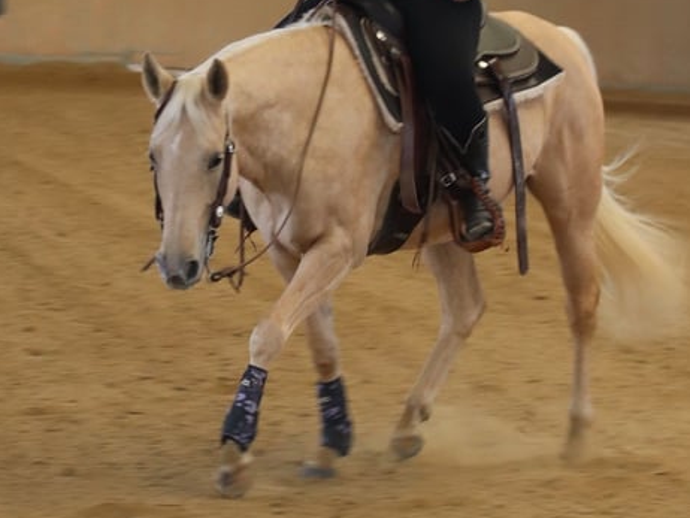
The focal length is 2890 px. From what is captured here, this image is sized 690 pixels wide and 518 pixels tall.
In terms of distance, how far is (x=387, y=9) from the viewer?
10095mm

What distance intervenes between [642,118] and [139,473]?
16.8 meters

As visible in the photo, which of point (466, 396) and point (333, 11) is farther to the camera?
point (466, 396)

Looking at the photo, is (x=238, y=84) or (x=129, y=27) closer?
(x=238, y=84)

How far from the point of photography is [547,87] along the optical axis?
11.2m

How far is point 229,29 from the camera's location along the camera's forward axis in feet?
89.7

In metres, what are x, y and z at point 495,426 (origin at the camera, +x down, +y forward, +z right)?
(0.68, 11.79, 0.61)

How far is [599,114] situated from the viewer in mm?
11843

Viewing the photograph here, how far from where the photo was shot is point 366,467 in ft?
34.9

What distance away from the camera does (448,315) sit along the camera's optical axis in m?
11.5

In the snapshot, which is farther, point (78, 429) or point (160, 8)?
point (160, 8)

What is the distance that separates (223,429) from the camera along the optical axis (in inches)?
368

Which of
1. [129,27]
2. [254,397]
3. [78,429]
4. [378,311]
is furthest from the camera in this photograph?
[129,27]

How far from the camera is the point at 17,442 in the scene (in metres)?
10.7

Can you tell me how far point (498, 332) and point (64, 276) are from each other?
2.48 m

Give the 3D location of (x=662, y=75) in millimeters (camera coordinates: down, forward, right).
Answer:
(-1871, 29481, 3233)

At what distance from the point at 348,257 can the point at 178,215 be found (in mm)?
1234

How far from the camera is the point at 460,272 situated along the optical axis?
11694 mm

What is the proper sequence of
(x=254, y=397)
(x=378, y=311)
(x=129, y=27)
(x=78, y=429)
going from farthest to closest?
(x=129, y=27) → (x=378, y=311) → (x=78, y=429) → (x=254, y=397)

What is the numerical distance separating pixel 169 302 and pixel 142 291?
0.31m

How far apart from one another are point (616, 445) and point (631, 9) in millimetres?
18243

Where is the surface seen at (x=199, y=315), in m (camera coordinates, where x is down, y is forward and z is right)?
(0.29, 14.87, -0.75)

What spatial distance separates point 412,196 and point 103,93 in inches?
584
